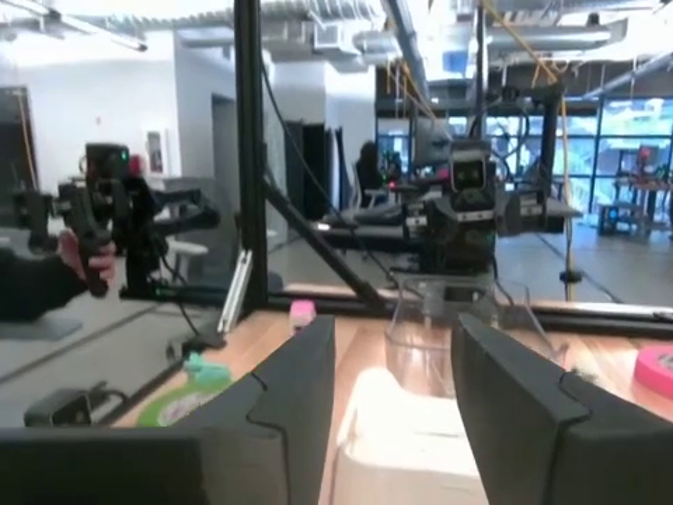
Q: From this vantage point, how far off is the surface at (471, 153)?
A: around 59.2cm
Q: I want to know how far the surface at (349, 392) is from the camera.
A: around 53.8cm
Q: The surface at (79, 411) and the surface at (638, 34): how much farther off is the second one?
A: around 420.9cm
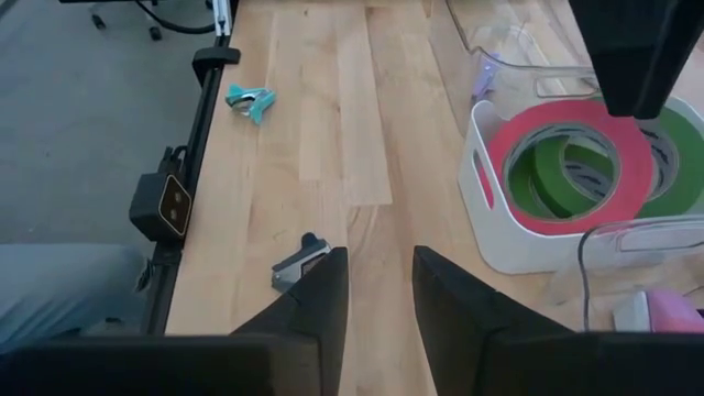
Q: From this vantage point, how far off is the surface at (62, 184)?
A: around 143.4cm
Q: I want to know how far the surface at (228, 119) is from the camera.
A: around 41.7cm
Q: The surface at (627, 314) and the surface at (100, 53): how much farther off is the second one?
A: around 167.0cm
